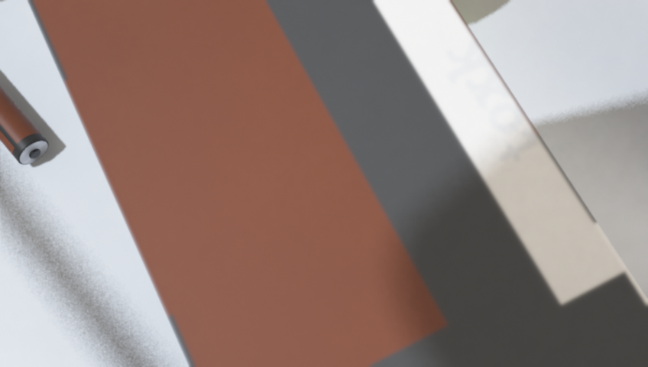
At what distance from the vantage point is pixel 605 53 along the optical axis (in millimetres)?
366

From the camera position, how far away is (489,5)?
14.79 inches

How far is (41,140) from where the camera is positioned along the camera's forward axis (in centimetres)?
34.3

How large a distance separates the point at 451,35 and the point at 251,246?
0.045m

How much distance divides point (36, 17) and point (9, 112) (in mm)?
229

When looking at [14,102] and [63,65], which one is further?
[14,102]

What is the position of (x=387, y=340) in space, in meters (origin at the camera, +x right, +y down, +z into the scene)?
(0.008, 0.021, 0.112)

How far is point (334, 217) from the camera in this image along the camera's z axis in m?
0.118

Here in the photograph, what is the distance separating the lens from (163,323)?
1.072ft

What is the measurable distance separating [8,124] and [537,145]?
27.2 centimetres

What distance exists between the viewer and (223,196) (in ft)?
0.393

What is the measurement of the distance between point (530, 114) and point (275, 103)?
251mm

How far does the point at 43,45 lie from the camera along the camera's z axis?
1.218ft

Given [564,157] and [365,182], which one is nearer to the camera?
[365,182]

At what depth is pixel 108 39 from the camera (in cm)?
12.9

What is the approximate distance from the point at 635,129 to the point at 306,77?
0.263 metres

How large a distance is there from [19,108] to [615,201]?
24.8cm

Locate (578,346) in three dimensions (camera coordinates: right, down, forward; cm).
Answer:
(3.4, 2.2, 11.2)

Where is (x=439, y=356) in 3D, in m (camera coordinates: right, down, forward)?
(0.015, 0.023, 0.111)

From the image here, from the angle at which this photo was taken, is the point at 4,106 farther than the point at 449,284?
Yes

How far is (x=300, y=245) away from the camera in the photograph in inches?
4.61
